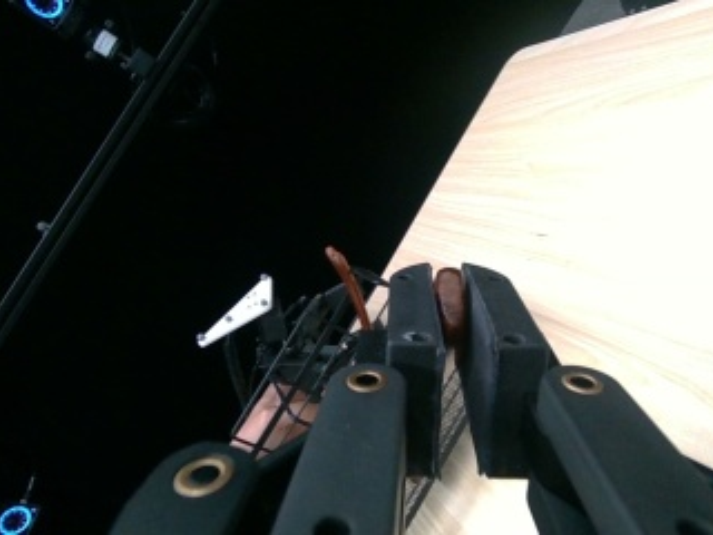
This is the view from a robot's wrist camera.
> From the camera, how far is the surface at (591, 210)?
39.0 centimetres
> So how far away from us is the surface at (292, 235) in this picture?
117.7 centimetres
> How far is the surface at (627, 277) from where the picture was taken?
33.2 centimetres
